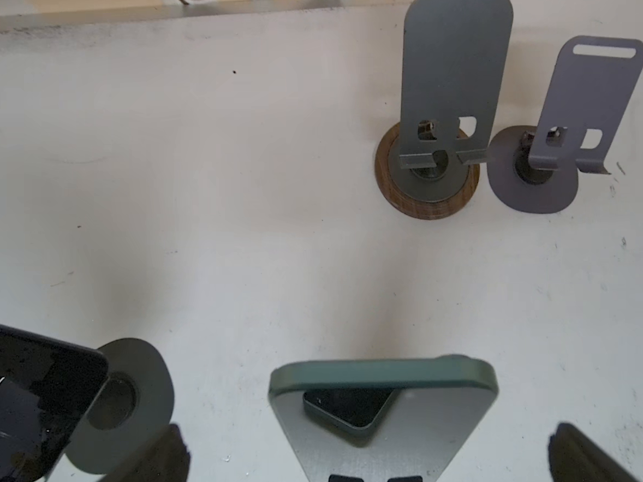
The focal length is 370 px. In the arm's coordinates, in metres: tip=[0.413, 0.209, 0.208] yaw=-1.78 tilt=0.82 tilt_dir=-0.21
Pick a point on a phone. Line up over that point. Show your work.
Phone: pixel (381, 374)
Going straight down, the gripper lands at: (362, 407)
Offset right in the picture ≈ 0.005 m
Offset up in the picture ≈ 0.017 m
Picture right, in the arm's axes = (cos(yaw), sin(yaw)) = (cos(-1.78), sin(-1.78)) = (-0.208, -0.978)
Picture up, in the arm's axes = (-sin(yaw), cos(yaw)) = (0.978, -0.208)
Move = offset right × picture right + offset up × picture up = 0.005 × (-0.208, -0.978) + 0.017 × (0.978, -0.208) = (0.016, -0.008) m
Goal = tip + move = (0.413, 0.209) + (0.016, -0.008) = (0.429, 0.201) m
Length of the move = √(0.016² + (-0.008)²) = 0.018 m
Lined up to begin with (within 0.02 m)? 0.018 < 0.02, so yes
